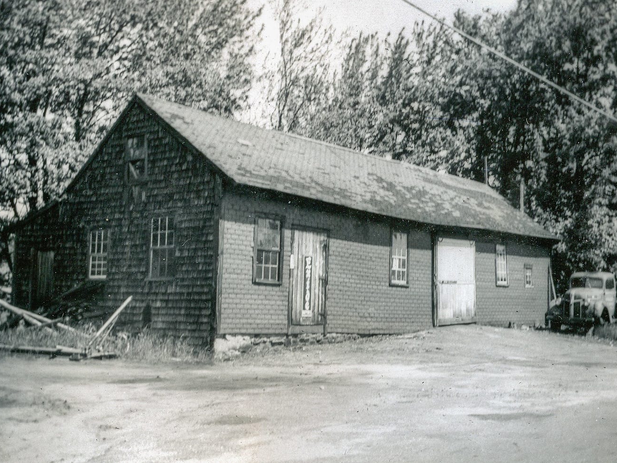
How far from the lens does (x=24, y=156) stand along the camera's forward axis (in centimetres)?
2429

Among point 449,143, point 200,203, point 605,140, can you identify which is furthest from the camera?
point 449,143

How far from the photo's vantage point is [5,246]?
85.6 ft

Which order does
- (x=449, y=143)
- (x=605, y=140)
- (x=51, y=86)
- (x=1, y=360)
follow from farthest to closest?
1. (x=449, y=143)
2. (x=605, y=140)
3. (x=51, y=86)
4. (x=1, y=360)

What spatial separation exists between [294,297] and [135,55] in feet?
43.6

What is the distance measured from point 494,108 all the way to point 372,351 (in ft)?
75.2

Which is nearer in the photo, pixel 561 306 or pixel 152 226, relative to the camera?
pixel 152 226

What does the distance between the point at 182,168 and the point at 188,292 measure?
3.06 metres

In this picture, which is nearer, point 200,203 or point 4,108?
point 200,203

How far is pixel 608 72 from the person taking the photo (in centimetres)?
3156

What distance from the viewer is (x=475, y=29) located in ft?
122

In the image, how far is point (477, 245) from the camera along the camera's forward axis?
23.7 m

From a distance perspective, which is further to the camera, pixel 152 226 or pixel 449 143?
pixel 449 143

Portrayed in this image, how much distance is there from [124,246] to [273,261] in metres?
4.02

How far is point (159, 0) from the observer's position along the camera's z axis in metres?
23.3

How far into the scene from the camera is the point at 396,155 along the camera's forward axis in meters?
37.5

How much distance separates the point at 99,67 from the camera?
966 inches

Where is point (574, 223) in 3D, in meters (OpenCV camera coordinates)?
(12.24, -0.38, 31.54)

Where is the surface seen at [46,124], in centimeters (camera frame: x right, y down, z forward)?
(-901, -368, 2380)

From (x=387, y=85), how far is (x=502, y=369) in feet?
76.0

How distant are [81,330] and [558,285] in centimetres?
2349

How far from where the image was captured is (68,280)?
19056 mm

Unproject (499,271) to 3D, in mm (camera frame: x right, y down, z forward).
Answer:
(6865, 1436, 24725)
